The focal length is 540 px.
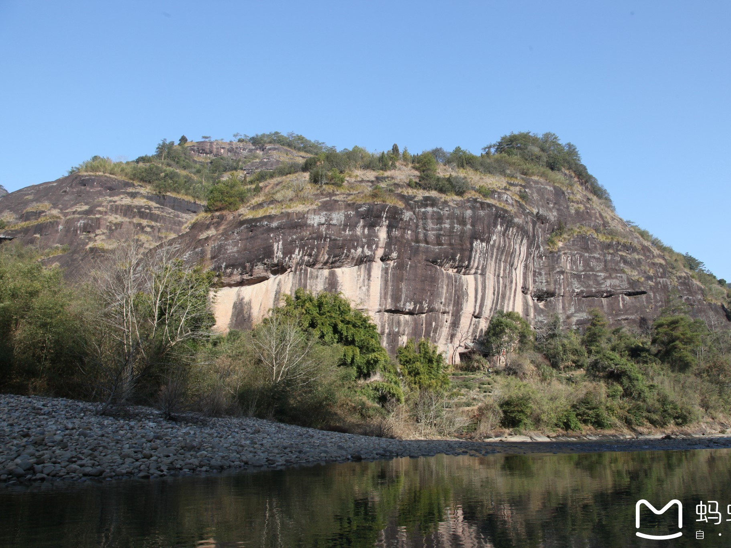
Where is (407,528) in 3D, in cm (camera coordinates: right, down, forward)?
(75, 455, 968)

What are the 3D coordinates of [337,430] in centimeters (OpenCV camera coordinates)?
(-136, 781, 2710)

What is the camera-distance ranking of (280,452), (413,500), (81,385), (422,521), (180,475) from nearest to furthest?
(422,521), (413,500), (180,475), (280,452), (81,385)

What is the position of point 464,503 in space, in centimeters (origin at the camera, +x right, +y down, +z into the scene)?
(220, 512, 1205)

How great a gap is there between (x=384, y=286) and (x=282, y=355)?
15616mm

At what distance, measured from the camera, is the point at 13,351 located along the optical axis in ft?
69.5

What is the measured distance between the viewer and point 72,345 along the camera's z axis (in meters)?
21.8

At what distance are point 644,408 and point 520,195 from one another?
2606 centimetres

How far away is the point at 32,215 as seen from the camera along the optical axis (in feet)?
188

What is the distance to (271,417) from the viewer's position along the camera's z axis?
25.4 metres

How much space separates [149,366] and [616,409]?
31.5 metres

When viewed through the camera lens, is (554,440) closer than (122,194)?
Yes

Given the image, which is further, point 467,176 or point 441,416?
point 467,176

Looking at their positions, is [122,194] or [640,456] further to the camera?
[122,194]

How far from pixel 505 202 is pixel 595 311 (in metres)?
15.1

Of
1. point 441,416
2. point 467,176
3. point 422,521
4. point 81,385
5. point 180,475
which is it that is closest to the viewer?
point 422,521

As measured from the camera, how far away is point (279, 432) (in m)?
21.7

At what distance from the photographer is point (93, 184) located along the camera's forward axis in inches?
2407

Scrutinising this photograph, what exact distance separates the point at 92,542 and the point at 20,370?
16457 mm

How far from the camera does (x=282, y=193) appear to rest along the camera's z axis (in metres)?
45.1

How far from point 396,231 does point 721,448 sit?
24.9 m

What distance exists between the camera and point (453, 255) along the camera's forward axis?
4390 cm

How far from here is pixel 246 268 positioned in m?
41.0
